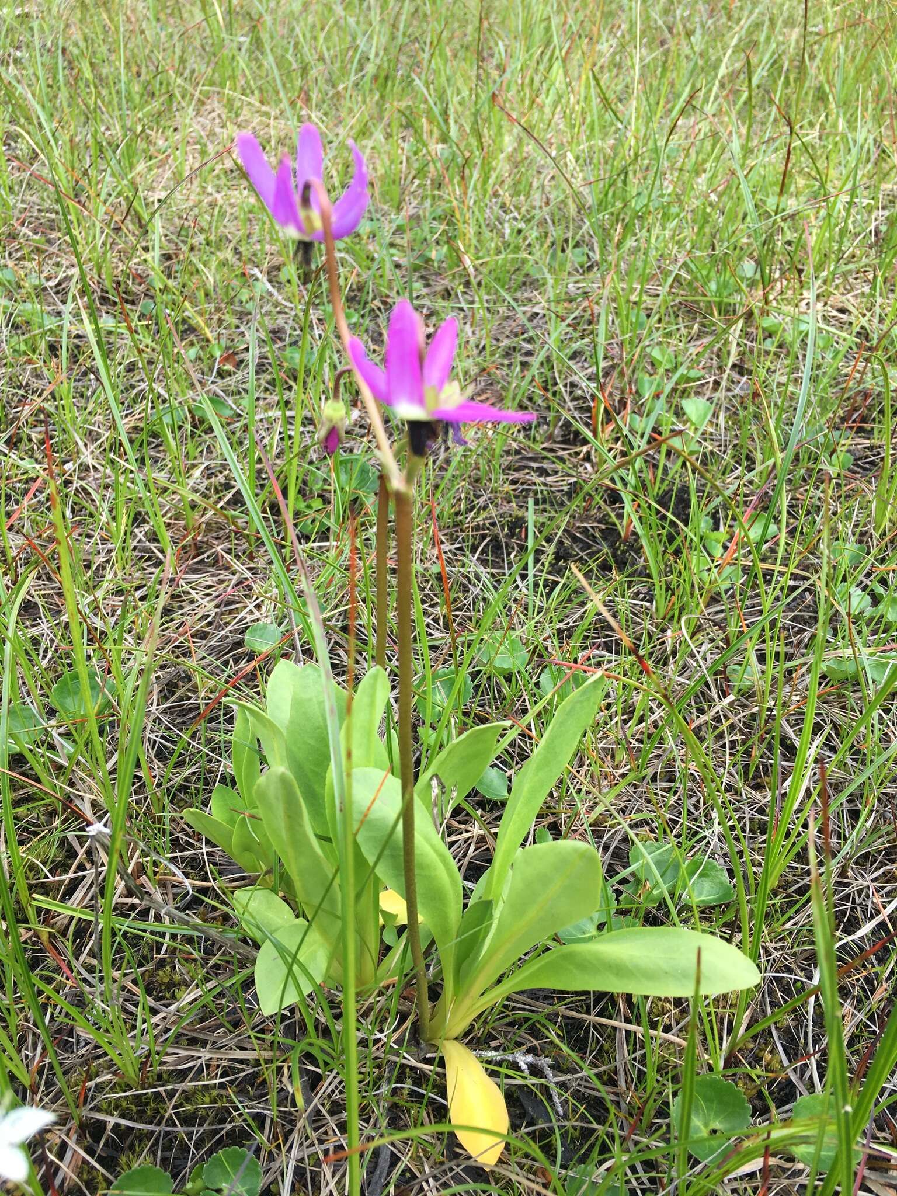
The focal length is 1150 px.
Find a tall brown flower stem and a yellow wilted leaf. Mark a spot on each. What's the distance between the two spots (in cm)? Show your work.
Tall brown flower stem: pixel (402, 597), depth ≈ 22.6 cm
Yellow wilted leaf: pixel (474, 1103), depth ≈ 27.7 cm
Difference in the image plane ≈ 12.3 cm
Depth difference = 27.7 - 22.6 = 5.1 cm
Distance = sqrt(difference in the image plane^2 + depth difference^2) = sqrt(12.3^2 + 5.1^2) = 13.3 cm
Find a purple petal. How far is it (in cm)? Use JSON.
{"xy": [404, 358], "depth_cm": 22.0}
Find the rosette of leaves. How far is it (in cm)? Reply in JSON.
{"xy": [463, 929], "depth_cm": 29.4}
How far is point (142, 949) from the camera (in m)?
0.319
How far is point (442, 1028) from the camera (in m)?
0.297
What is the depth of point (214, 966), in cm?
31.6
